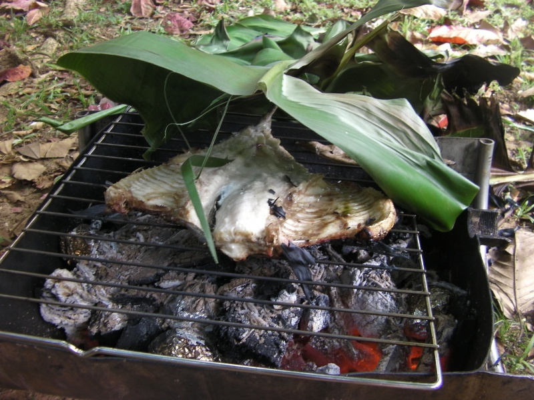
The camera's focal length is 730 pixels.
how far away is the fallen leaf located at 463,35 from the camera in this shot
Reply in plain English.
About 132.5 centimetres from the camera.

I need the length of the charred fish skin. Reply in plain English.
About 28.3 centimetres, I think.

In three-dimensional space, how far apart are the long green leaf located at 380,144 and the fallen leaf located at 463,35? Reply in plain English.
76.5 centimetres or so.

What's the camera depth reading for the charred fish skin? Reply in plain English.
It's 70.9 centimetres away.

